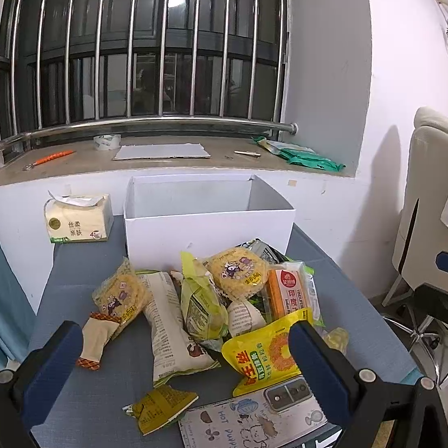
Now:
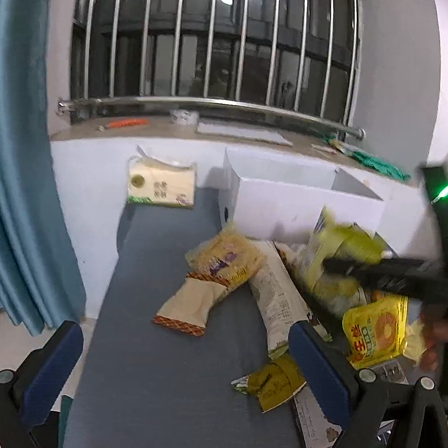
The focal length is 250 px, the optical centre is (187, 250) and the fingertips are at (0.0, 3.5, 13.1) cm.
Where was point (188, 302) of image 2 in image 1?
[87, 340]
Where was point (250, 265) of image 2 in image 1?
[137, 302]
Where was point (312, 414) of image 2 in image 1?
[196, 435]
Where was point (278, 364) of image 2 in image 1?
[151, 395]
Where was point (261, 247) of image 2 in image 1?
[152, 282]
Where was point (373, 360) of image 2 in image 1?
[270, 381]
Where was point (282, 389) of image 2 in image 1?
[155, 417]
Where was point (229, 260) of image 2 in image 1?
[122, 299]
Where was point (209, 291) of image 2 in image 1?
[103, 329]
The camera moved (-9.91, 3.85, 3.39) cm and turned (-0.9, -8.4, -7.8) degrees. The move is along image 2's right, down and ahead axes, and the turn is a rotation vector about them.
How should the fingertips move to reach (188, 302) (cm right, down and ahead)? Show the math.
In image 1: (87, 340)
Lens distortion: too large to triangulate
Estimated depth ~ 27.0 cm
Right of the camera = (x - centre x) * depth / focal length = (188 - 187) * 27.0 / 250 = 0.1 cm
Down from the camera = (y - centre y) * depth / focal length = (302 - 250) * 27.0 / 250 = 5.6 cm
From the fingertips = (right, down, depth) - fingertips = (0.1, 5.6, 27.0) - (0.0, 3.5, 13.1) = (0.1, 2.1, 13.9) cm
Between the fingers? no
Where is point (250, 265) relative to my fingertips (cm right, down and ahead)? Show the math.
In image 1: (137, 302)
Lens distortion: small
Without the rotation = (137, 302) rotated by (0.9, 8.4, 7.8) degrees = (168, 292)
Shift in x = 168 - 250 = -82 px
Pixels from centre = 168 - 187 = -19 px
Depth = (focal length * move right - pixels from centre * move ahead) / shift = (250 * (-9.91) - (-19) * 3.39) / (-82) = (-2477.5 - (-64.41)) / (-82) = -2413.09 / (-82) = 29.4 cm
Right of the camera ~ 7.6 cm
Down from the camera ~ 1.8 cm
From the fingertips = (right, down, depth) - fingertips = (7.6, 1.8, 29.4) - (0.0, 3.5, 13.1) = (7.6, -1.7, 16.3) cm
Between the fingers? no
